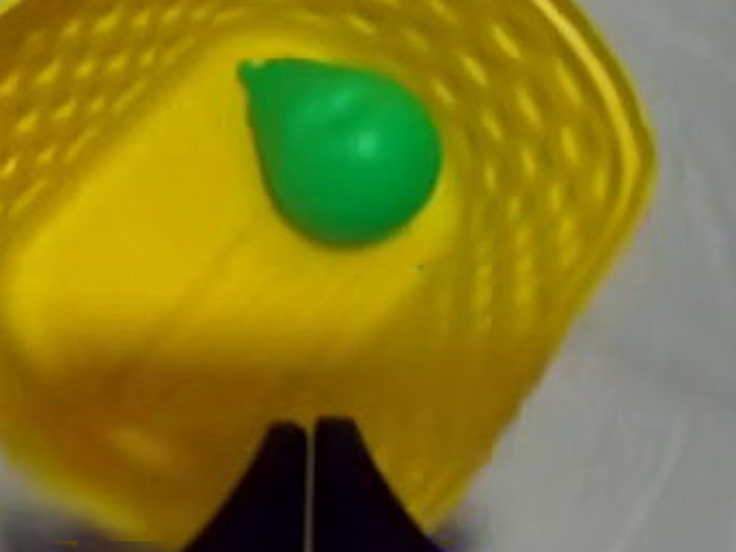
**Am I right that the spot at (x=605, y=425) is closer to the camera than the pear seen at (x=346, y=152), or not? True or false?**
false

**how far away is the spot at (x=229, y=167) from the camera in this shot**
It's about 0.316 m away.

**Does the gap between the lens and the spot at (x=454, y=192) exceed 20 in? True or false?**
false

